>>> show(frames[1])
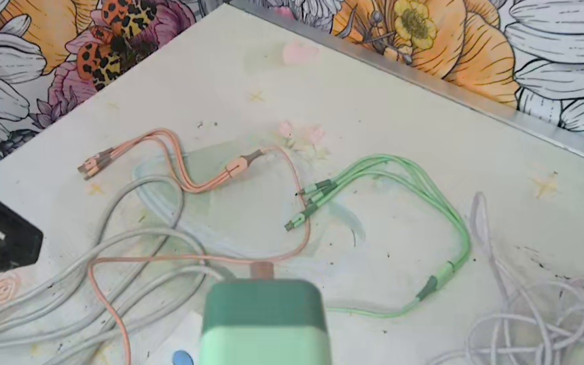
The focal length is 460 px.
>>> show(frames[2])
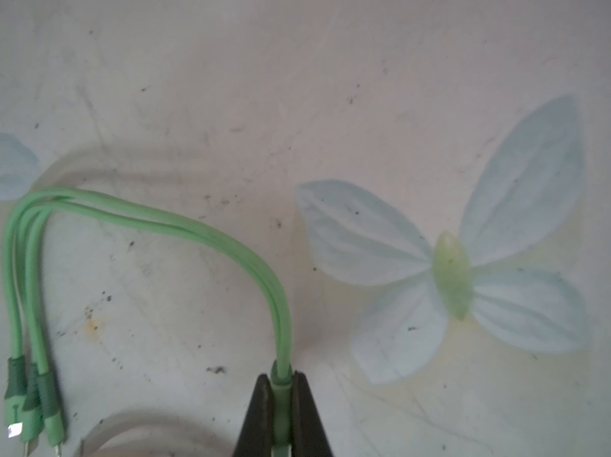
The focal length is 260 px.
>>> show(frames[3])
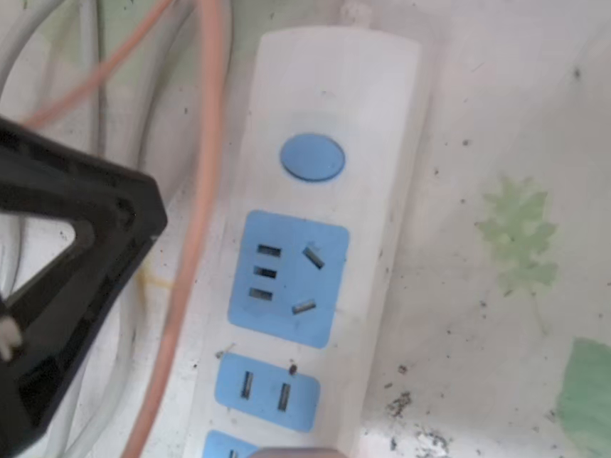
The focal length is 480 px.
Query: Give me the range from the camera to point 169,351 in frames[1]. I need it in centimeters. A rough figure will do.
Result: 36 centimetres.
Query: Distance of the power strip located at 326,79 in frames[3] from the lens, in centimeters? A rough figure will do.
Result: 15 centimetres.
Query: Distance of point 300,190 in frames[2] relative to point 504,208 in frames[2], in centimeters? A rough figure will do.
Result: 8 centimetres.
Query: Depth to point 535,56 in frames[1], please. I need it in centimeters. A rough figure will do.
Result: 48 centimetres.
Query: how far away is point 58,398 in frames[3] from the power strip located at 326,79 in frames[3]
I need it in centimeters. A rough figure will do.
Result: 11 centimetres.
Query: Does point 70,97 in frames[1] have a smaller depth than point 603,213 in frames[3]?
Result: No.
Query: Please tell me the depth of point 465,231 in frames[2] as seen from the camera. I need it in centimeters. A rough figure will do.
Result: 10 centimetres.
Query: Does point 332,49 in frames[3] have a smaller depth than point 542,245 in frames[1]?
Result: Yes.
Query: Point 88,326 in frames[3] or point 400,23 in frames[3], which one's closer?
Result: Point 88,326 in frames[3].
